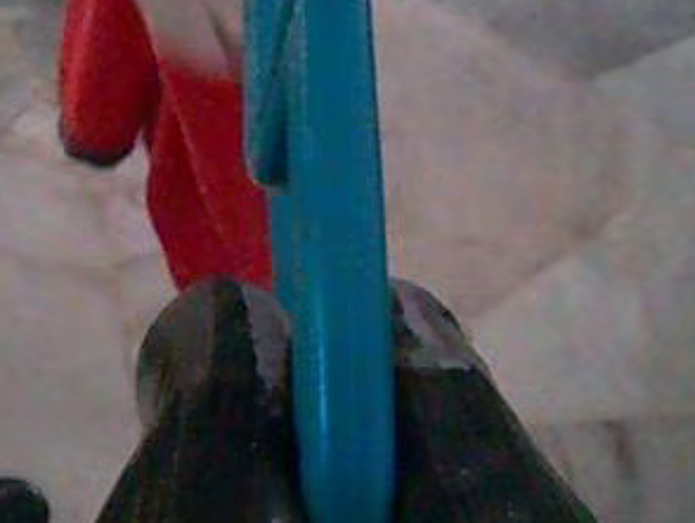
(1) Work out how far the spot at pixel x=518, y=479 is from the camera's viewpoint. Measure in inches. Digits only.
Solution: 2.5
(2) Which is closer to where the photo was taken from, the spot at pixel x=585, y=259 or the spot at pixel x=31, y=415?
Solution: spot at pixel x=31, y=415
(3) Next, the distance between the spot at pixel x=31, y=415 and the spot at pixel x=518, y=479. Measure in inches. Digits only.
Solution: 26.5
(4) How far back from the lens is the spot at pixel x=27, y=261 (inches)? Digits only.
Solution: 27.8
(5) Please report the distance between the lens and the spot at pixel x=530, y=114. Measure in inches. Digits only.
Solution: 31.8
(6) Where along the depth axis is the spot at pixel x=485, y=476, counting from the camera (inches)? Digits only.
Solution: 2.5
